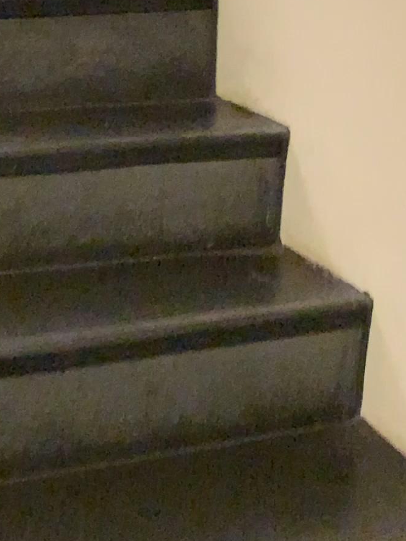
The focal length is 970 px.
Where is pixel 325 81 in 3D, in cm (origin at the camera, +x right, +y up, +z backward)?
(16, 24, -129)

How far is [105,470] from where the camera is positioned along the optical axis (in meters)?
1.16

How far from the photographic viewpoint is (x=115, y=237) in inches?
53.6

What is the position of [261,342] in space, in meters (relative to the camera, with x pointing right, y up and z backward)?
(0.07, -0.09, -1.20)

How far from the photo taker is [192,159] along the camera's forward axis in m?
1.37

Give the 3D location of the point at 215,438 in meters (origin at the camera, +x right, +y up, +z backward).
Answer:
(0.02, -0.21, -1.21)

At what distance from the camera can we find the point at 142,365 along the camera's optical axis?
3.78 feet

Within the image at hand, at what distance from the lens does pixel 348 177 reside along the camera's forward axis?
4.12ft

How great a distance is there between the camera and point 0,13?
58.5 inches

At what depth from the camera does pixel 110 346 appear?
3.75ft

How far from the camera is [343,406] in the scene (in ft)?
4.20

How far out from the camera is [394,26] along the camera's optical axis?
1.13m
